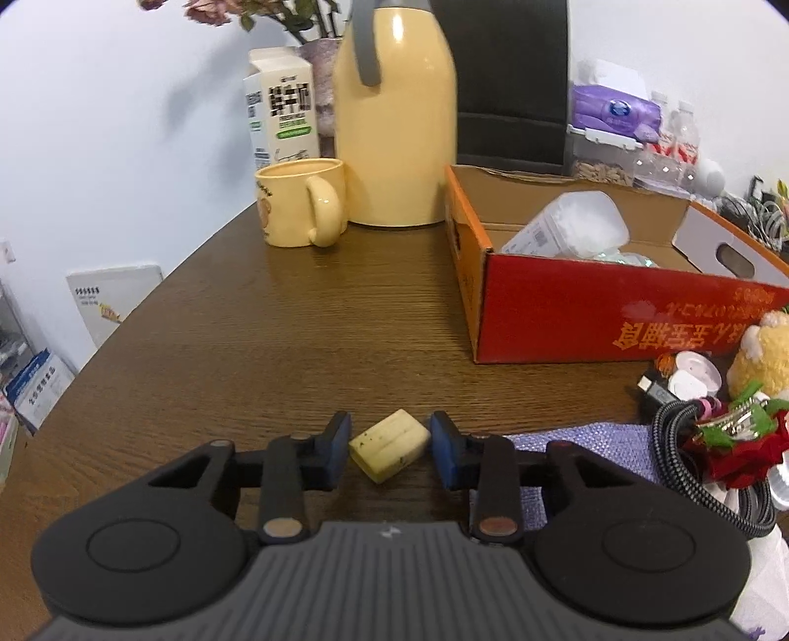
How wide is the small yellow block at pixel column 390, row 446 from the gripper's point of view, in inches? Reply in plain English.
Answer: The small yellow block at pixel column 390, row 446 is roughly 0.9 inches across.
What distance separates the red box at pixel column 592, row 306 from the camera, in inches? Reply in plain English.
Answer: The depth of the red box at pixel column 592, row 306 is 6.9 inches.
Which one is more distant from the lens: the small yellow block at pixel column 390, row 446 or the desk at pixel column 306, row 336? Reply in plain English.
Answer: Depth comparison of the small yellow block at pixel column 390, row 446 and the desk at pixel column 306, row 336: the farther is the desk.
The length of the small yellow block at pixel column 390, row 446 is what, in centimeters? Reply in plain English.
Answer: In the real world, the longest dimension of the small yellow block at pixel column 390, row 446 is about 3.2 centimeters.
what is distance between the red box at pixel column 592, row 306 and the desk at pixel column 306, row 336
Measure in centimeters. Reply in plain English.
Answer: The Euclidean distance from the red box at pixel column 592, row 306 to the desk at pixel column 306, row 336 measures 17.4 centimeters.
